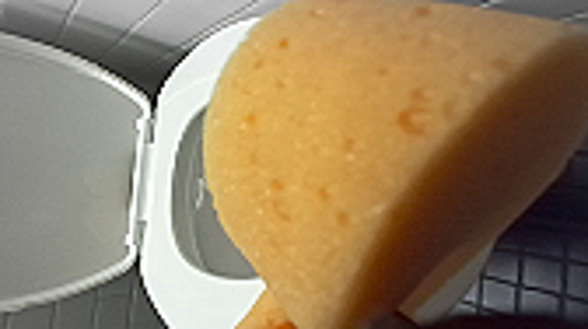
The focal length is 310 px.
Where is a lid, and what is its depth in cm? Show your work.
Pixel: (71, 110)
Edges: (75, 57), (75, 288)
Span in the image = 288 - 57 = 231 px
True span ≈ 35.4 cm
Depth = focal length × true span / span in the image = 310 × 35.4 / 231 = 47.5 cm
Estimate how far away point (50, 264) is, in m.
0.444
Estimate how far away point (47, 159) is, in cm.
45.2
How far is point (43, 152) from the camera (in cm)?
45.0
